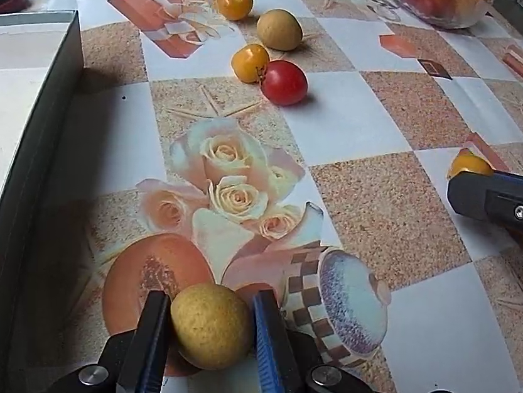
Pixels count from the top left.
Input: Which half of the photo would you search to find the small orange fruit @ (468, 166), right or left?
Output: right
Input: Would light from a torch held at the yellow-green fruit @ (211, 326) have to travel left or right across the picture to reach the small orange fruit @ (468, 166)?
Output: right
